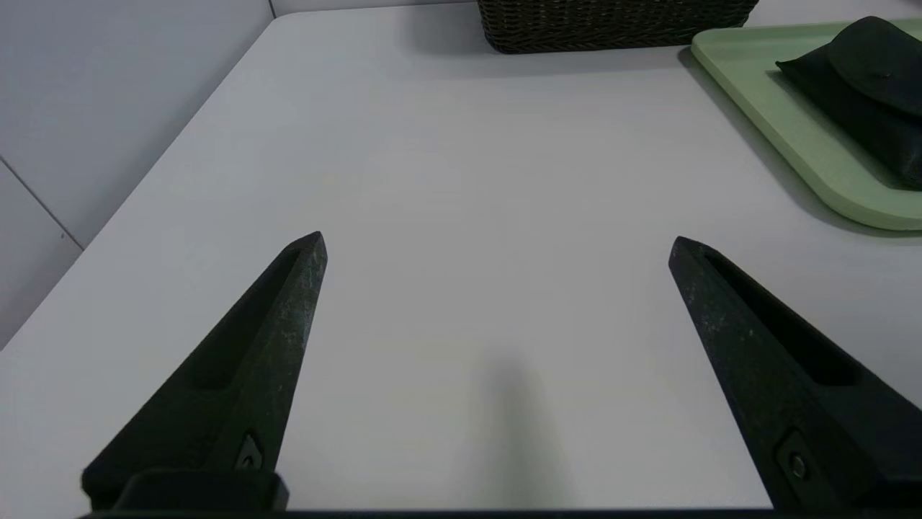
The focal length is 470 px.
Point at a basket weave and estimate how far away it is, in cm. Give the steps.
Pixel: (529, 26)
Edges: (483, 26), (737, 26)
Apparent span = 737 - 483 = 254 px
True span: about 23.2 cm
Depth = focal length * true span / apparent span = 470 * 23.2 / 254 = 42.9 cm
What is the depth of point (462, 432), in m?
0.180
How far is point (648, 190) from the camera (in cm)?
27.9
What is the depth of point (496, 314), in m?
0.219
